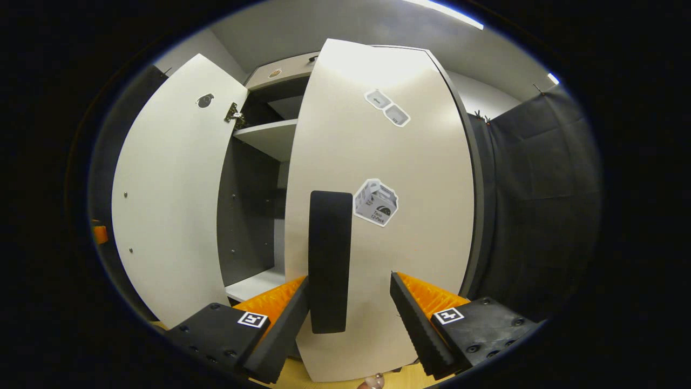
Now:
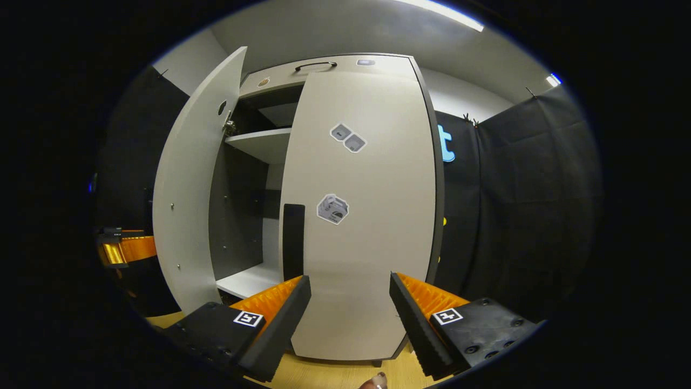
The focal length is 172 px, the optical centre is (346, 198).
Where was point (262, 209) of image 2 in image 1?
[273, 210]
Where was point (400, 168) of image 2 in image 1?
[437, 155]
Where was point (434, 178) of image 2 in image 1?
[470, 164]
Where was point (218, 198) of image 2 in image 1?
[226, 196]
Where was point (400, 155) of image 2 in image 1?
[436, 142]
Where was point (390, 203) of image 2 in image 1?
[430, 194]
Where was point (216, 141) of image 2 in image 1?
[225, 134]
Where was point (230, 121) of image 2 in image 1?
[238, 113]
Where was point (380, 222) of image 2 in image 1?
[420, 217]
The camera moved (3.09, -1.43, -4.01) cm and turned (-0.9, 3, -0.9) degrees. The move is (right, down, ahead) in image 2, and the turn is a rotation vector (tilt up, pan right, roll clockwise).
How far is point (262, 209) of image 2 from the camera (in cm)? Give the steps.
In image 1: (273, 210)
Lens distortion: too large to triangulate
Depth ≈ 58.4 cm
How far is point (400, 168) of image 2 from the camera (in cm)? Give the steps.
In image 1: (437, 155)
Lens distortion: too large to triangulate
Depth ≈ 24.5 cm
